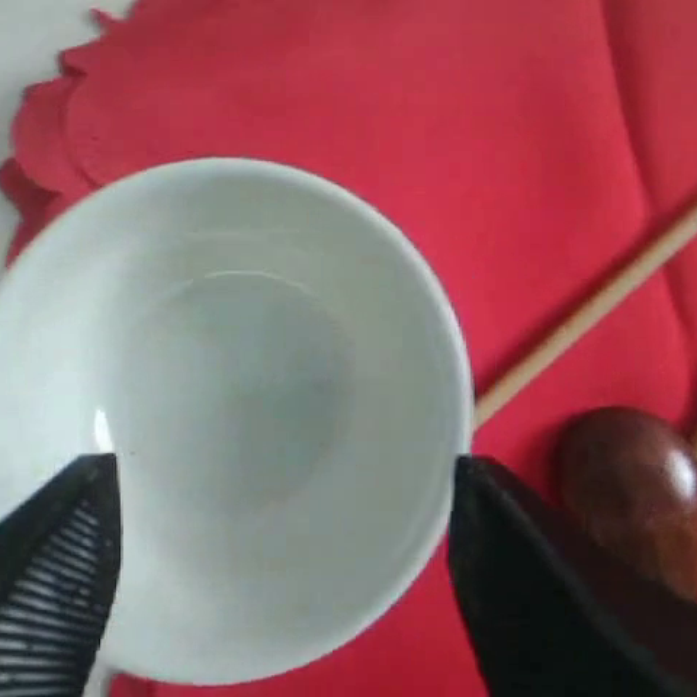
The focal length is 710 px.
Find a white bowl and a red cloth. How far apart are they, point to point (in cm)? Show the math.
White bowl: at (215, 378), depth ≈ 22.9 cm
Red cloth: at (402, 145), depth ≈ 23.2 cm
Difference across the image ≈ 9.6 cm
Depth difference = 23.2 - 22.9 = 0.3 cm
Straight-line distance = √(difference across the image² + depth difference²) = √(9.6² + 0.3²) = 9.6 cm
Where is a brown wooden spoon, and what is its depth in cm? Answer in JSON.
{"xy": [635, 495], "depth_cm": 20.8}
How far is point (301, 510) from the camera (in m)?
0.22
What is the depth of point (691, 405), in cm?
22.3
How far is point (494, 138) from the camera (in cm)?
22.9
